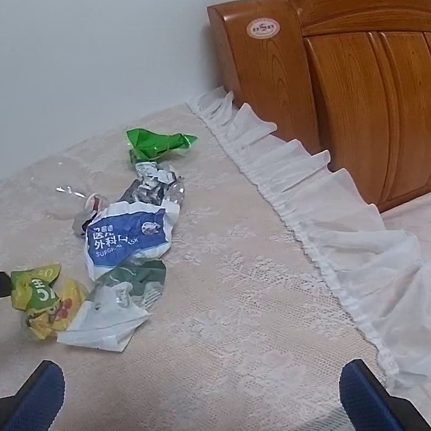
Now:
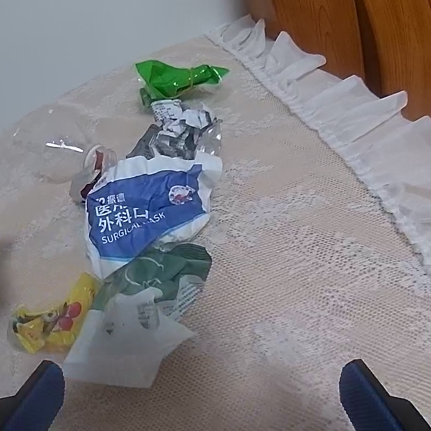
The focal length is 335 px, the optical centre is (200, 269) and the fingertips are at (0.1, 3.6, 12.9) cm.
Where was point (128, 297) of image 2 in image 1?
[110, 287]
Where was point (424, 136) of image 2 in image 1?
[341, 184]
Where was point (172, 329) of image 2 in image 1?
[137, 311]
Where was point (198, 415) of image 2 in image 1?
[152, 371]
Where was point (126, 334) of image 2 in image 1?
[107, 311]
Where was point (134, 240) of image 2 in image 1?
[117, 255]
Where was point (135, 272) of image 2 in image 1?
[117, 274]
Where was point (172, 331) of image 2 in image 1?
[138, 311]
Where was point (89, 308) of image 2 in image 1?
[82, 300]
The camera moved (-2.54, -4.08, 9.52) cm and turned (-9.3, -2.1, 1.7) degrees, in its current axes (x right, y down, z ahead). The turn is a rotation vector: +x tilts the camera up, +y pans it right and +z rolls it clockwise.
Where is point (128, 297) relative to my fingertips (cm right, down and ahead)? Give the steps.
Same point in image 1: (110, 287)
Lens distortion: small
Corrected for the turn = (110, 287) rotated by (9.3, 2.1, -1.7) degrees = (123, 235)
Disparity in y = 235 - 297 = -62 px
Pixels from centre = 235 - 269 = -34 px
Depth = (focal length · move down - pixels from centre · move ahead) / disparity = (335 · (-4.08) - (-34) · 9.52) / (-62) = (-1366.8 - (-323.68)) / (-62) = -1043.12 / (-62) = 16.8 cm
Right of the camera = (x - centre x) · depth / focal length = (128 - 200) · 16.8 / 335 = -3.6 cm
Down from the camera = (y - centre y) · depth / focal length = (297 - 269) · 16.8 / 335 = 1.4 cm
Offset = (right, down, depth) - fingertips = (-3.6, 1.4, 16.8) - (0.1, 3.6, 12.9) = (-3.7, -2.2, 3.9) cm
If I closed now, would that point be between the fingertips? no
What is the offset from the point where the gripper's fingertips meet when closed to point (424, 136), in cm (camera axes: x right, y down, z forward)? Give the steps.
Same point in image 1: (341, 184)
Lens distortion: too large to triangulate
Estimated depth ≈ 21.5 cm
Right of the camera ≈ 18.5 cm
Down from the camera ≈ -11.0 cm
Offset = (right, down, depth) - fingertips = (18.5, -11.0, 21.5) - (0.1, 3.6, 12.9) = (18.4, -14.6, 8.6) cm
If I closed now, would that point be between the fingertips? no
